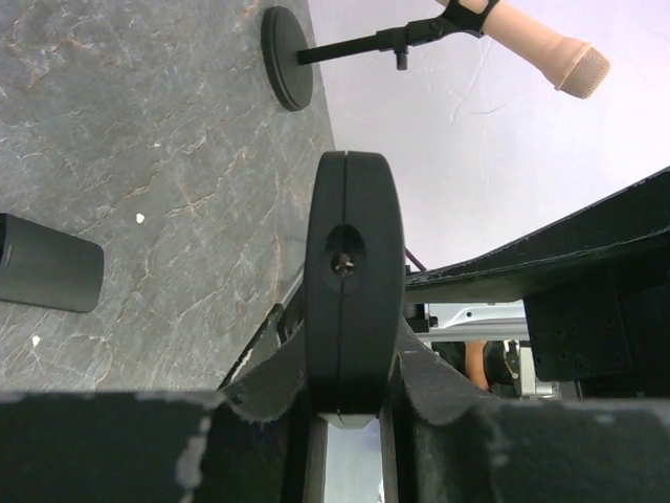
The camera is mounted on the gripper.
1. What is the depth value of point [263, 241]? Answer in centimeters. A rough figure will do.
46 cm
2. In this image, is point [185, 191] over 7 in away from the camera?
Yes
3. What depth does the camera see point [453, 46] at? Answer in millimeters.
677 mm
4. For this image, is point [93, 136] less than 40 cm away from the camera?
Yes
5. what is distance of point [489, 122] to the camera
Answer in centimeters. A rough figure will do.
71 cm
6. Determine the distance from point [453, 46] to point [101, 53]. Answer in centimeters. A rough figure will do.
55 cm
